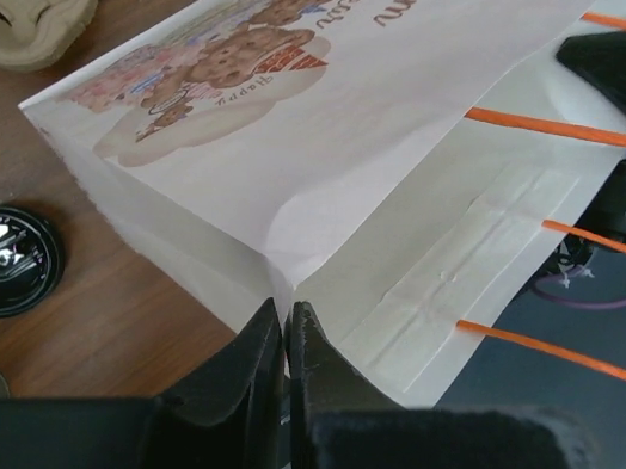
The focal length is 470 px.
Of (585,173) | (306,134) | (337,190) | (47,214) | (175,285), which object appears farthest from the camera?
(175,285)

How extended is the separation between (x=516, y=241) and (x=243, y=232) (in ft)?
0.594

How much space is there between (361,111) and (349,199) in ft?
0.138

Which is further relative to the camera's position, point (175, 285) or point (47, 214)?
point (175, 285)

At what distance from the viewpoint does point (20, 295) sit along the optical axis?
14.89 inches

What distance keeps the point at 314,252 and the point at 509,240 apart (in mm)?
174

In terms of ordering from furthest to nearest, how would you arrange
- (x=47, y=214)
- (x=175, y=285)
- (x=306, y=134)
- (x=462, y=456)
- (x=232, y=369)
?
(x=175, y=285)
(x=47, y=214)
(x=306, y=134)
(x=232, y=369)
(x=462, y=456)

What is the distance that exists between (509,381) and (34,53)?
61.0cm

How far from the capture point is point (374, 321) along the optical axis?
0.233m

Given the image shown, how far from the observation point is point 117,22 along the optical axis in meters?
0.401

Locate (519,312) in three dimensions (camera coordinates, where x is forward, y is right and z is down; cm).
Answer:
(57.9, 25.7, 9.7)

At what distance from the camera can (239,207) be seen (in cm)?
13.6

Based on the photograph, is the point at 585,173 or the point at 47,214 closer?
the point at 585,173

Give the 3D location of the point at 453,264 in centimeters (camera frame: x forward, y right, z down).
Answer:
(25.1, 7.6, 1.6)

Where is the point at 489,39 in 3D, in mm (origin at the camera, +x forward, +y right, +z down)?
(165, 63, -70)

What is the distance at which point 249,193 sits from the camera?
0.139 m

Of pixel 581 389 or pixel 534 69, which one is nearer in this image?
pixel 534 69

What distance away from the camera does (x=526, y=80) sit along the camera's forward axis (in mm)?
237

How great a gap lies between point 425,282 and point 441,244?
0.089 feet

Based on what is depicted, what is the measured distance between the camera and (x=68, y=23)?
13.16 inches

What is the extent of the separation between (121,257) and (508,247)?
0.338 meters

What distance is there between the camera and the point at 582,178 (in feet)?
0.872

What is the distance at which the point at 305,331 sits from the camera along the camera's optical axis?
109 mm
